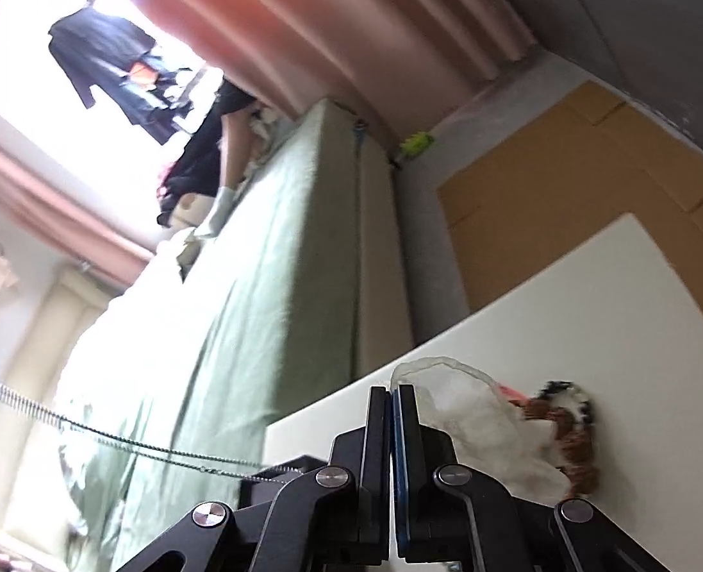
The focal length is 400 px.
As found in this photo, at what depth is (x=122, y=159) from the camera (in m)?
1.959

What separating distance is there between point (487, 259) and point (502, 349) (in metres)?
0.728

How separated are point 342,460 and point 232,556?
3.8 centimetres

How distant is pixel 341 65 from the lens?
4.397ft

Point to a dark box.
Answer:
(256, 494)

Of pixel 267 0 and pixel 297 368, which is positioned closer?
pixel 297 368

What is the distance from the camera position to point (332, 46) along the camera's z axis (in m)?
1.282

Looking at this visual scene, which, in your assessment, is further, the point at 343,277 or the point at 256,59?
the point at 256,59

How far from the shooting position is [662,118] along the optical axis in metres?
0.676

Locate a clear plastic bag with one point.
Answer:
[483,427]

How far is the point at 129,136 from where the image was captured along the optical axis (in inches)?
77.26

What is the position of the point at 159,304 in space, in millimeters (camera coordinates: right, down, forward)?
(-774, 68, 1455)

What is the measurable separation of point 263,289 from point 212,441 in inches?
11.63

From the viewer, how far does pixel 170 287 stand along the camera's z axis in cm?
154.3

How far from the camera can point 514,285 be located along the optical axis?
32.66 inches

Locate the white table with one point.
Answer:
(668,369)

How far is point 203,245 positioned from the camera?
5.410 ft

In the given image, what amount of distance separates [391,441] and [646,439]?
0.496 ft

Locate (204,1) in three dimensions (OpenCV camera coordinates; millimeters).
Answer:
(-583, -1076, 1141)

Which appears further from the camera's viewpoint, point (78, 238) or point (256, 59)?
point (78, 238)
